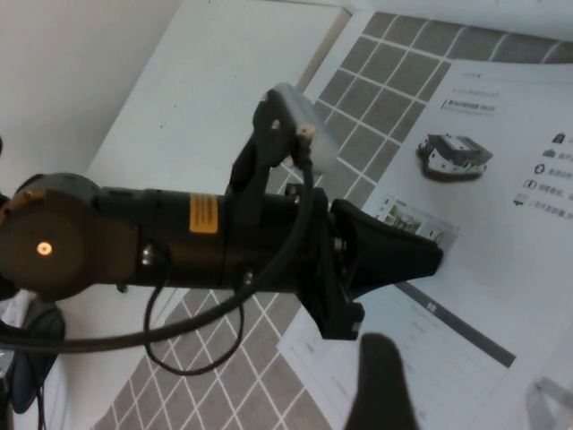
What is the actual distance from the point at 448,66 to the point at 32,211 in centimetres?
34.9

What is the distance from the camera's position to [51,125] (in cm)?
120.0

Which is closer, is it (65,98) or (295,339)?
(295,339)

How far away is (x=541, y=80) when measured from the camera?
35.9 cm

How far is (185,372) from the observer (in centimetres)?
56.7

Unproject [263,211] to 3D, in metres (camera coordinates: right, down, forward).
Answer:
(-0.012, -0.009, 0.313)

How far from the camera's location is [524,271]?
0.304m

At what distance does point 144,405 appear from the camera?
0.608 meters

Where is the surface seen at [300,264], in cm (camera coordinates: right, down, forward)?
(0.9, 2.1, 30.8)

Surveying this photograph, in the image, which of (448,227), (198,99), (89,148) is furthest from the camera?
(89,148)

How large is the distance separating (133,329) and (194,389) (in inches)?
7.47

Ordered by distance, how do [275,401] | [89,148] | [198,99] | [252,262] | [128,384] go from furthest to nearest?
[89,148], [198,99], [128,384], [275,401], [252,262]

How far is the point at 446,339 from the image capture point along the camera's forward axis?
12.61 inches

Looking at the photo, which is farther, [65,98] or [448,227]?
[65,98]

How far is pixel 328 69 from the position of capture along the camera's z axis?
606 millimetres

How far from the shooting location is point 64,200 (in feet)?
0.937

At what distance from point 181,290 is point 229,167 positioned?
0.540 ft

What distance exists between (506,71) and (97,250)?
301 mm

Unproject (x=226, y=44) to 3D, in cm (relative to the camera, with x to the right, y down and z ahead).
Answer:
(-9.3, -28.8, 86.1)

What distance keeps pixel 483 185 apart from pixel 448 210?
0.093ft

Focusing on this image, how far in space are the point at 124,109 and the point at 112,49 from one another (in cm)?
14.9

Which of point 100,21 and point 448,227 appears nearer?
point 448,227

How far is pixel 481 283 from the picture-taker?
1.046 feet
